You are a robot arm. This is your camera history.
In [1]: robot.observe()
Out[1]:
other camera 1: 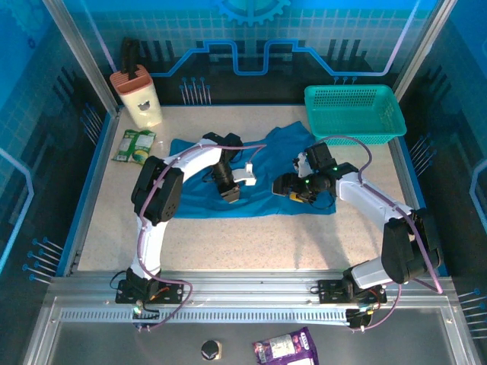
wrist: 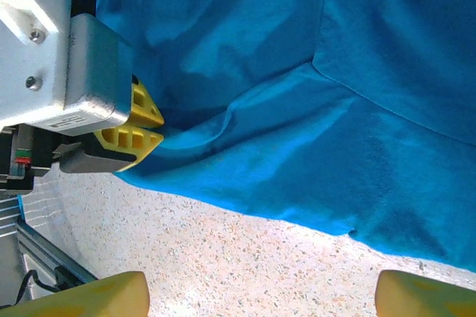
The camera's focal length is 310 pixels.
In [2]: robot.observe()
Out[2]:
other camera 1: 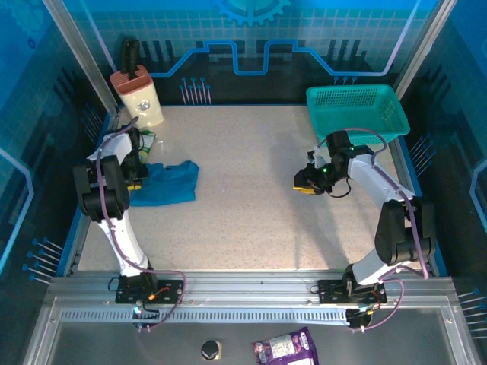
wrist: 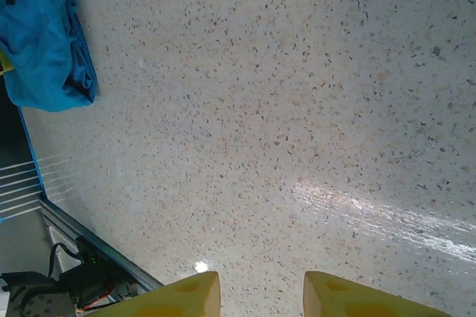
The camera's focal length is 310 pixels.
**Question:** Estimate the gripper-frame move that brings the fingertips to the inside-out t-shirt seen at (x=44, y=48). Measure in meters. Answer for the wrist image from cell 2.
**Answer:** 0.236 to the left; 0.043 up; 0.295 forward

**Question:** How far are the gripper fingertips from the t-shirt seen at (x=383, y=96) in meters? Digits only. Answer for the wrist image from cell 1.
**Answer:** 0.112

